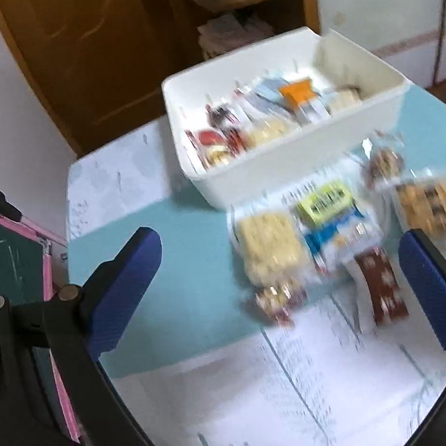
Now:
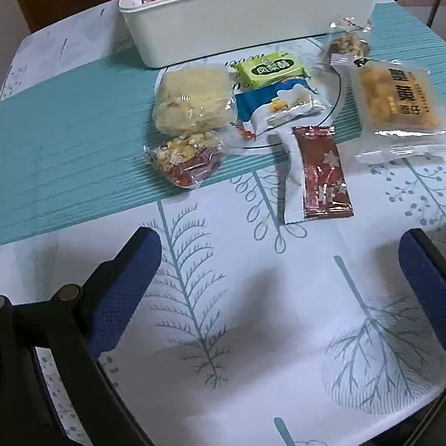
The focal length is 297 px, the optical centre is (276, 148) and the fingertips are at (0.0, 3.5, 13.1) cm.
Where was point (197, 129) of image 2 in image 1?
[283, 276]
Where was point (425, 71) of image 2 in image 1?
out of view
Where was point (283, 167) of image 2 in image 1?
[352, 288]
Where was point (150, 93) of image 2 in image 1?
[226, 237]
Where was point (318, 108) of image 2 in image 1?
[371, 233]
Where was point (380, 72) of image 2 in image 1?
[416, 194]
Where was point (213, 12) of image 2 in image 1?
[268, 163]
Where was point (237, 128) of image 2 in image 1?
[312, 267]
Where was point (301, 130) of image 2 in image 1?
[361, 257]
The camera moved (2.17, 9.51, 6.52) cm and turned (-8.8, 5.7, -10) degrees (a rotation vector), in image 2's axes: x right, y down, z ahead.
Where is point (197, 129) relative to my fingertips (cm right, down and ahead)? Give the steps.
In image 1: (283, 276)
Lens distortion: too large to triangulate
Depth: about 22.0 cm
Right of the camera: about -6.0 cm
Down from the camera: about -1.5 cm
Offset = (right, down, depth) - fingertips = (-6.0, -1.5, 22.0) - (0.0, 3.5, 13.1) = (-6.0, -5.0, 8.9) cm
Would the fingertips close on that exact spot? no
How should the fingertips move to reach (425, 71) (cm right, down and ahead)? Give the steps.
In image 1: out of view, so can't triangulate
Depth: about 25.8 cm
Right of the camera: about 14.6 cm
Down from the camera: about -7.6 cm
Offset = (right, down, depth) - fingertips = (14.6, -7.6, 25.8) - (0.0, 3.5, 13.1) = (14.6, -11.1, 12.7) cm
Would the fingertips close on that exact spot? no
